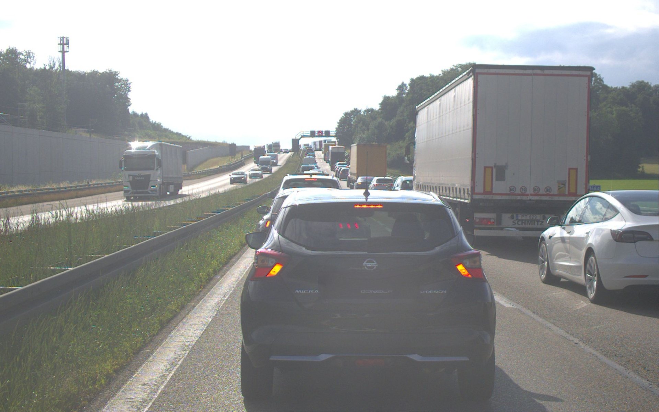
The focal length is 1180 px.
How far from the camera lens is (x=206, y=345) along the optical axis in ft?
35.8

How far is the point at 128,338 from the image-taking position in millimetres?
10143

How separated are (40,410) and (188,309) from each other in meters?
6.68

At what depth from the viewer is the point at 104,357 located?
373 inches

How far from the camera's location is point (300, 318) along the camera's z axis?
7467mm

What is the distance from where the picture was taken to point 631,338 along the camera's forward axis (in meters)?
11.7

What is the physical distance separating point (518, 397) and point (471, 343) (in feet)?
2.09

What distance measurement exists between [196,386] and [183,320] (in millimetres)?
4095

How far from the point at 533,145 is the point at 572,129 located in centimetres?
90

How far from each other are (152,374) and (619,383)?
3656mm

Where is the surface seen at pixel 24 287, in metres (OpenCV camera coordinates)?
(-2.34, 0.66, 9.11)

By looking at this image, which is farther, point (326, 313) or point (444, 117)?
point (444, 117)

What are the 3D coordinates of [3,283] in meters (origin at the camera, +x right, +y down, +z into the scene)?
(-2.39, 0.60, 8.68)

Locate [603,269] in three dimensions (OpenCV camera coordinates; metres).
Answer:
(3.46, 0.84, 14.69)

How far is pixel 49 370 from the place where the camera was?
25.6 ft

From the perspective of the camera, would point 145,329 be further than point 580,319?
No

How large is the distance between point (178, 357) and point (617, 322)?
533cm

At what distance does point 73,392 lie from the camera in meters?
7.61

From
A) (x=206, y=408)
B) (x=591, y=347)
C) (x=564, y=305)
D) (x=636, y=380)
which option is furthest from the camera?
(x=564, y=305)

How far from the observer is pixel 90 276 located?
10844 mm

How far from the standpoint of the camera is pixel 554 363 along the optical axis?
10.1 meters

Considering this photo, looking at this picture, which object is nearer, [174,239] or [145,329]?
[145,329]

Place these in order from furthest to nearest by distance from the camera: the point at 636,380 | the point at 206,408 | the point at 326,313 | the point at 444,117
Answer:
the point at 444,117 > the point at 636,380 > the point at 206,408 > the point at 326,313
